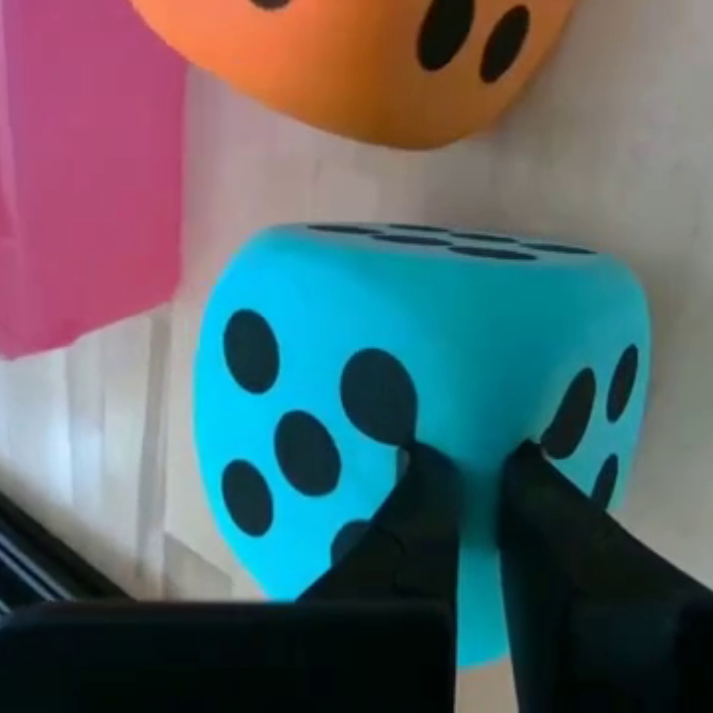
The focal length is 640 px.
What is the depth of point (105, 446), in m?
0.311
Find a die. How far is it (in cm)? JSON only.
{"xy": [397, 335], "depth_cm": 10.6}
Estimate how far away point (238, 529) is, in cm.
14.2
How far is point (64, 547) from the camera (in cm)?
35.4
